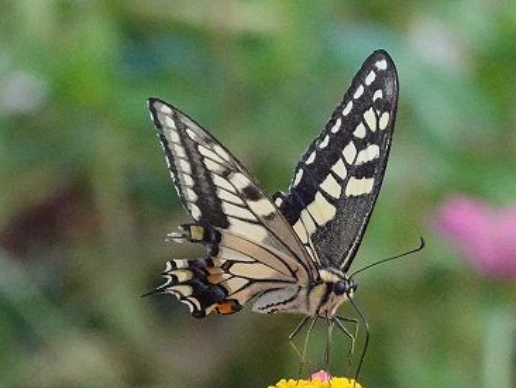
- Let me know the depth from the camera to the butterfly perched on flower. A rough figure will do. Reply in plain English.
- The butterfly perched on flower sits about 17in away.
